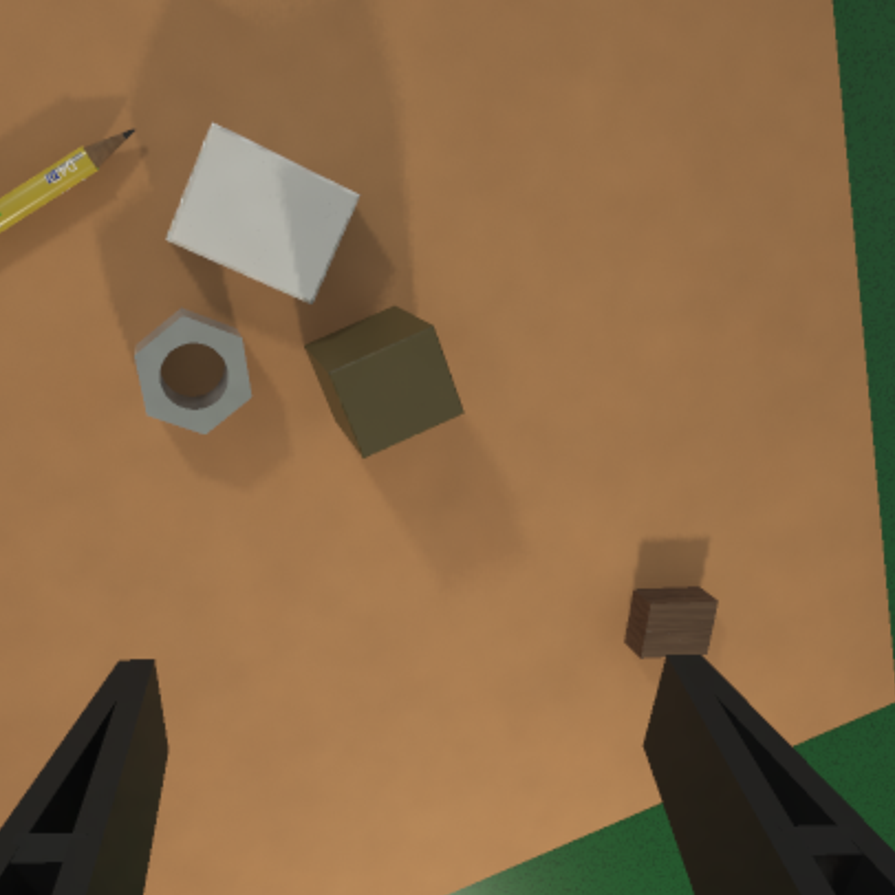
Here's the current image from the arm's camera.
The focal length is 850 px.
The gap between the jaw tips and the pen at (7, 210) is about 24 cm.
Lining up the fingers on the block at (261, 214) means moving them 3 cm left and 1 cm up.
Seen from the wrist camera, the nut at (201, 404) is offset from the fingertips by 6 cm left.
